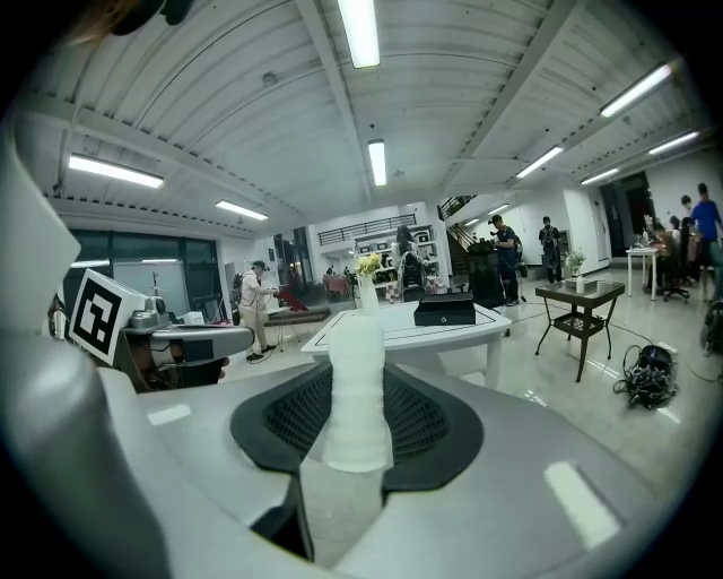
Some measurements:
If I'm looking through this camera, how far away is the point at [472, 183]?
3.69 metres
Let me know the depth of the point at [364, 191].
3.79 metres
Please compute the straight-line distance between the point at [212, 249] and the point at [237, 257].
0.74 metres
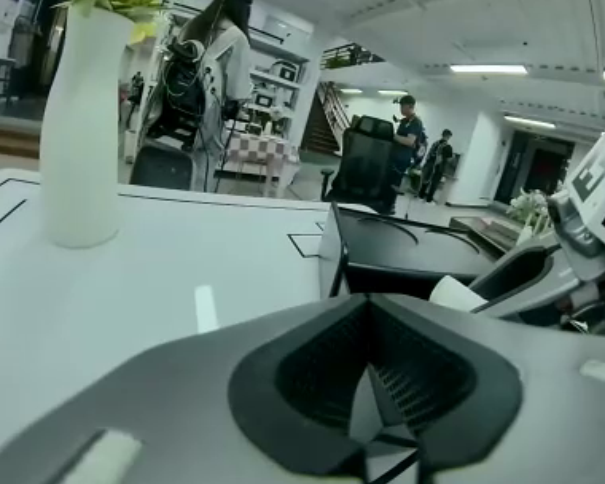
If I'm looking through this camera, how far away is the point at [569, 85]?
1.55 metres
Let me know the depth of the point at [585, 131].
2.15 metres
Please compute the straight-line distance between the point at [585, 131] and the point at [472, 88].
2.55 metres
